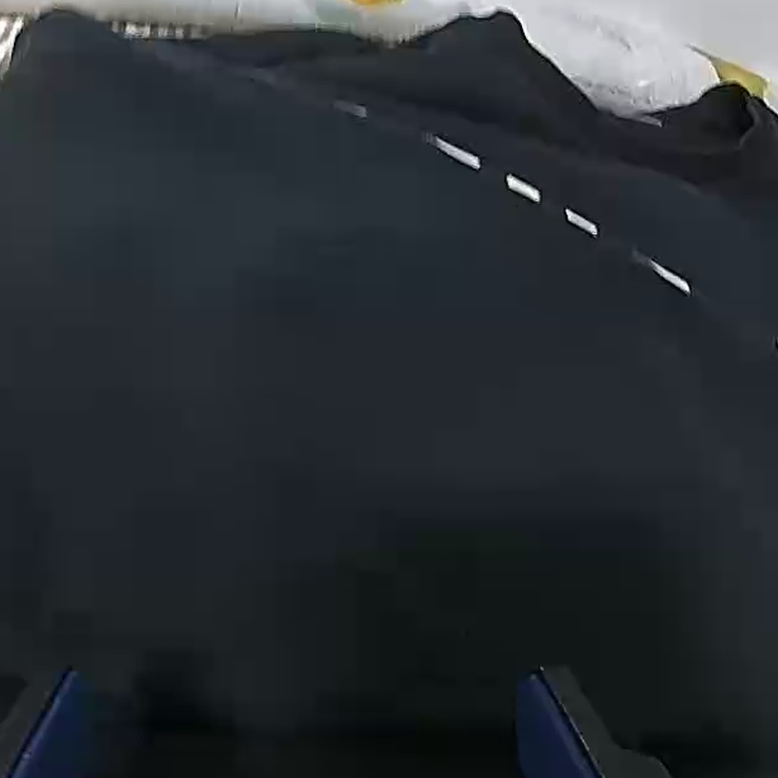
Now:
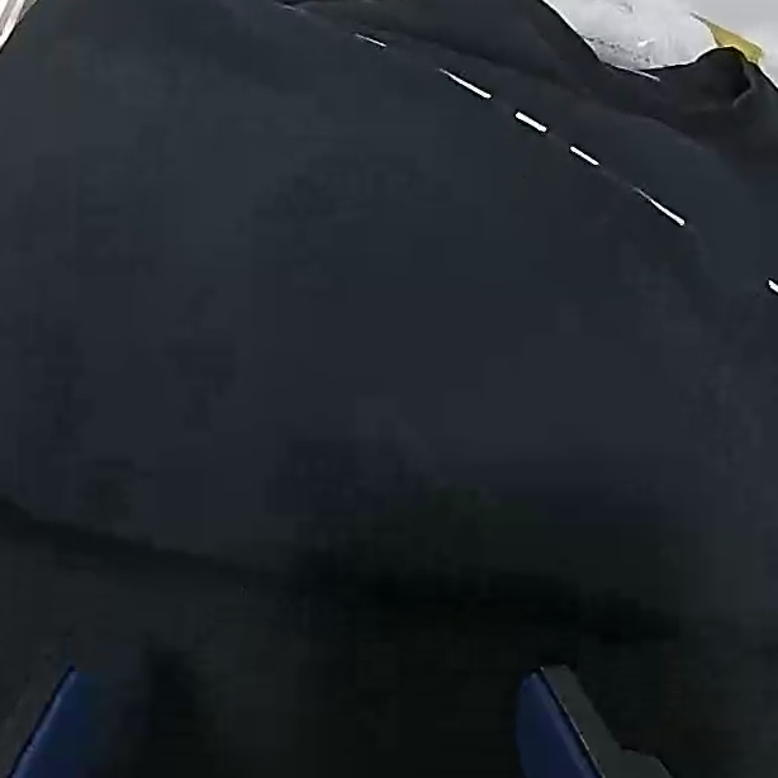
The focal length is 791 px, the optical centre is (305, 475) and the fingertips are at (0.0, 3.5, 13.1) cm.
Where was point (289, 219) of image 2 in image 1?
[266, 304]
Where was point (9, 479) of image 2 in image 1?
out of view
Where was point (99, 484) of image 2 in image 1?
[67, 621]
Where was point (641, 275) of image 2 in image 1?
[644, 352]
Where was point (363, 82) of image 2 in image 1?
[342, 152]
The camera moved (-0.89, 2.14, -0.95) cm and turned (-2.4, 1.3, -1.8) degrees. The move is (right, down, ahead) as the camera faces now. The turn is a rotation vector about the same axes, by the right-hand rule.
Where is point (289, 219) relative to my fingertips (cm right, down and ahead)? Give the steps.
In image 1: (266, 304)
Lens distortion: too large to triangulate
Depth ≈ 20.0 cm
Right of the camera ≈ -0.4 cm
Down from the camera ≈ -6.7 cm
Offset = (right, down, depth) - fingertips = (-0.4, -6.7, 20.0) - (0.0, 3.5, 13.1) = (-0.4, -10.2, 6.9) cm
Would closing now pinch that exact spot? no
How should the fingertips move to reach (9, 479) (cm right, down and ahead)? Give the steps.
In image 1: out of view, so can't triangulate
Depth ≈ 14.9 cm
Right of the camera ≈ -5.9 cm
Down from the camera ≈ 0.1 cm
Offset = (right, down, depth) - fingertips = (-5.9, 0.1, 14.9) - (0.0, 3.5, 13.1) = (-5.9, -3.4, 1.8) cm
Would closing now pinch that exact spot? no
